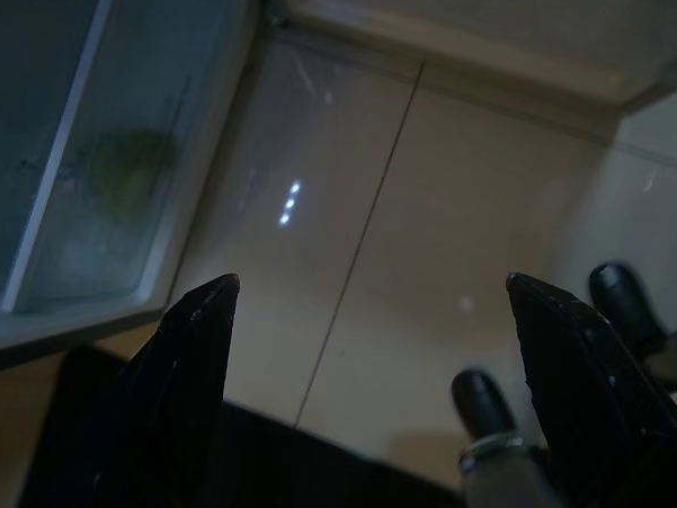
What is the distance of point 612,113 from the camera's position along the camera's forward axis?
0.626 meters

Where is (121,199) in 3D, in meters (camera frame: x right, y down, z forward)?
(-0.241, -0.060, 0.511)

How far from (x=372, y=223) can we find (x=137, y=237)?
319mm

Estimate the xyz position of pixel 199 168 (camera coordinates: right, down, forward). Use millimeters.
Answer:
(-188, -116, 626)

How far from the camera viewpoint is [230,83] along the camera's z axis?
2.044ft

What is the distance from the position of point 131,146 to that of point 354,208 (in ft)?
1.025

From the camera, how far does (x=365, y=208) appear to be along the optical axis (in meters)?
0.679

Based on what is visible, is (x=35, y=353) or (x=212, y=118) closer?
(x=35, y=353)

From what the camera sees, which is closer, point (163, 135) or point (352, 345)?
point (163, 135)

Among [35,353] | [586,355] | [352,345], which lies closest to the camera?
[586,355]

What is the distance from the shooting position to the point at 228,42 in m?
0.583

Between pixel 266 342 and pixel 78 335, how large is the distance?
0.313 metres

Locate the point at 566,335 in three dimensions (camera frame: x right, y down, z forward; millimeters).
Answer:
(41, 15, 82)

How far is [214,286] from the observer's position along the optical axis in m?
0.102

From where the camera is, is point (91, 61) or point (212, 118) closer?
point (91, 61)

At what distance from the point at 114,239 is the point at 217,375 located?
0.494m

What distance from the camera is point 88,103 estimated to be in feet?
1.341

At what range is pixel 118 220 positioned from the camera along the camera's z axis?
20.59 inches

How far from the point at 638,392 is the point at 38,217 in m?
0.453

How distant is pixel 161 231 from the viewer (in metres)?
0.610

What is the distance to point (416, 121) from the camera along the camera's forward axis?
663mm

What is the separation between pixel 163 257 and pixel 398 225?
1.087ft

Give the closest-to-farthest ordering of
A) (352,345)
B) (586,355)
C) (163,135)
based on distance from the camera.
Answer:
(586,355), (163,135), (352,345)
